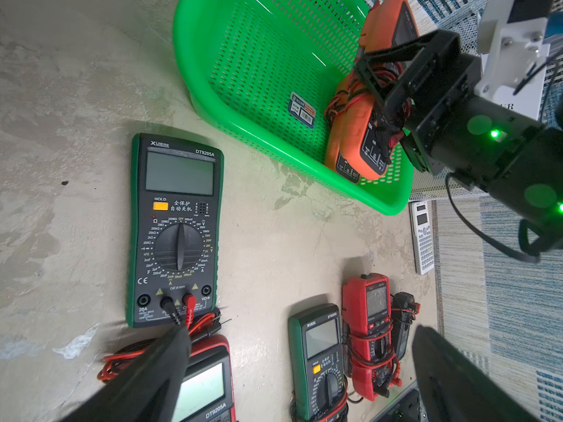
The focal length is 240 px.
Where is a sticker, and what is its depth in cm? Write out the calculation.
Location: (300, 109)
Edges: (289, 100), (314, 120)
Span in pixels = √((314 - 289)² + (120 - 100)²) = 32 px
Actual span ≈ 5.0 cm
Depth = focal length × actual span / span in pixels = 240 × 5.0 / 32 = 37.5 cm
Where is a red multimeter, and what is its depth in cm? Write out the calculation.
Location: (366, 292)
Edges: (347, 340), (389, 335)
Span in pixels = √((389 - 347)² + (340 - 335)²) = 42 px
Actual span ≈ 6.8 cm
Depth = focal length × actual span / span in pixels = 240 × 6.8 / 42 = 38.9 cm
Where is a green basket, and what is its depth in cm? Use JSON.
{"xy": [255, 50], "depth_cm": 32.3}
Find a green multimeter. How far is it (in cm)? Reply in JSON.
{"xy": [176, 167], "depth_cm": 23.4}
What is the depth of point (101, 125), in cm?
21.9
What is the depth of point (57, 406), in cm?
18.9
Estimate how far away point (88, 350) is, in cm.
20.3
